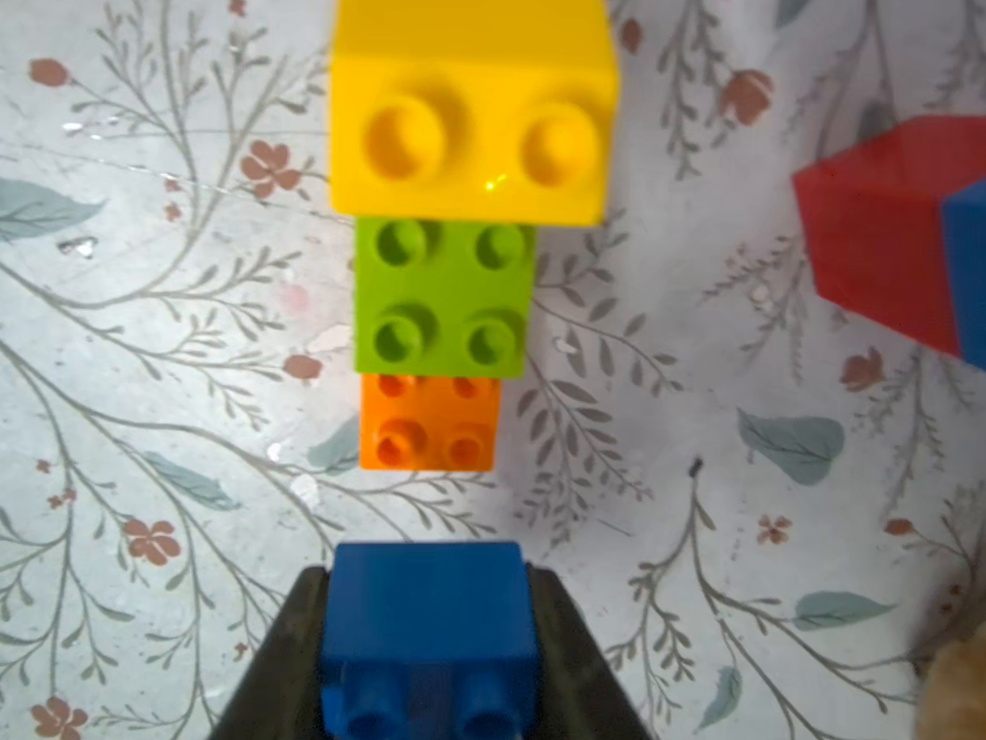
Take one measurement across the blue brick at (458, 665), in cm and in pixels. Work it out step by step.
Real size ≈ 3.0 cm
Endpoints: (320, 666), (537, 665)
Apparent size = √((537 - 320)² + (666 - 665)²) = 217 px
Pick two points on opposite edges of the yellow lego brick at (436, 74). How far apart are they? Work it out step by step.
Real size ≈ 3.1 cm
Endpoints: (331, 69), (618, 83)
Apparent size = √((618 - 331)² + (83 - 69)²) = 287 px
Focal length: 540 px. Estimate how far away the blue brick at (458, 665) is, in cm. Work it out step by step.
Depth = focal length · real size / apparent size = 540 · 3.0 / 217 = 7.5 cm
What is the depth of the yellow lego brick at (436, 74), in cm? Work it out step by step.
Depth = focal length · real size / apparent size = 540 · 3.1 / 287 = 5.8 cm
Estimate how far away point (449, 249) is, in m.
0.091
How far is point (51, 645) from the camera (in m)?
0.163
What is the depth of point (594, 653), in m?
0.074
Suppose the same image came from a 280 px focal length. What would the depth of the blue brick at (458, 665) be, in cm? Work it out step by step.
Depth = focal length · real size / apparent size = 280 · 3.0 / 217 = 3.9 cm
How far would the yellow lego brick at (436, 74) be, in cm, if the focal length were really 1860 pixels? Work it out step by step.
Depth = focal length · real size / apparent size = 1860 · 3.1 / 287 = 20.1 cm
